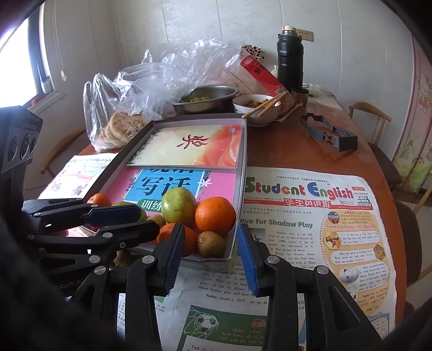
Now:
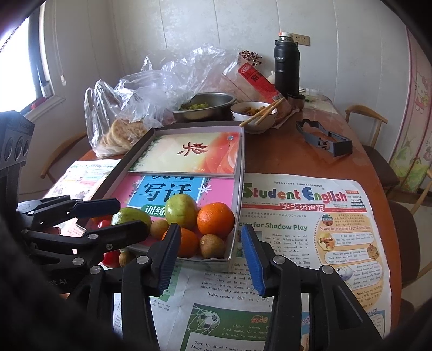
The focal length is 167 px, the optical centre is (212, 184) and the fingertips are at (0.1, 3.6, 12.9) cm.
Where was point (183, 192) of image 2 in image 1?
[182, 186]
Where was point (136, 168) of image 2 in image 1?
[134, 161]
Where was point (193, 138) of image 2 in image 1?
[194, 131]
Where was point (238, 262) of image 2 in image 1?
[238, 261]
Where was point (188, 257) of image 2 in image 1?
[185, 255]
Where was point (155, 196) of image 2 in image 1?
[153, 190]
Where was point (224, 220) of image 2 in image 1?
[224, 216]
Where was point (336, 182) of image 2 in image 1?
[342, 178]
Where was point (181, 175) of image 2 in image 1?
[180, 168]
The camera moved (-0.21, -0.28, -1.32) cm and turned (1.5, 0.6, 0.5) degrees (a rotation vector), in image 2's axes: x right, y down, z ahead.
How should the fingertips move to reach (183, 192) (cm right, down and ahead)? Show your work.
In image 1: (182, 186)
Lens distortion: small
Without the rotation = (182, 186) rotated by (-1.5, -0.6, -0.5) degrees = (180, 191)
Shift in x = 180 - 183 = -3 px, too small to triangulate
Estimated depth: about 24.4 cm
Right of the camera = (x - centre x) * depth / focal length = (183 - 212) * 24.4 / 167 = -4.2 cm
Down from the camera = (y - centre y) * depth / focal length = (192 - 184) * 24.4 / 167 = 1.2 cm
From the fingertips = (right, down, depth) - fingertips = (-4.2, 1.2, 24.4) - (0.1, 3.6, 12.9) = (-4.3, -2.4, 11.5) cm
Between the fingers? no
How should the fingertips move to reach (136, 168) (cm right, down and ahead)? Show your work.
In image 1: (134, 161)
Lens distortion: small
Without the rotation = (134, 161) rotated by (-1.5, -0.6, -0.5) degrees = (132, 166)
Shift in x = 132 - 136 = -4 px, too small to triangulate
Estimated depth: about 29.3 cm
Right of the camera: about -14.6 cm
Down from the camera: about -3.1 cm
From the fingertips = (right, down, depth) - fingertips = (-14.6, -3.1, 29.3) - (0.1, 3.6, 12.9) = (-14.7, -6.7, 16.4) cm
Between the fingers? no
